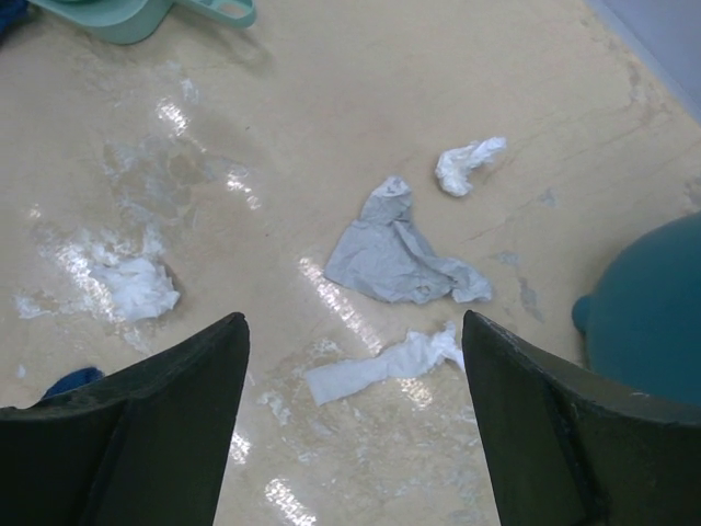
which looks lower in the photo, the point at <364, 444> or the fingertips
In the photo, the point at <364, 444> appears lower than the fingertips.
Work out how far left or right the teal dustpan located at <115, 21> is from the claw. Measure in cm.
About 19.9 centimetres left.
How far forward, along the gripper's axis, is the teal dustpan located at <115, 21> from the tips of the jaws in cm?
About 29.8 centimetres.
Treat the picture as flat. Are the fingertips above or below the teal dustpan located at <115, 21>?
In the picture, the fingertips are below the teal dustpan located at <115, 21>.
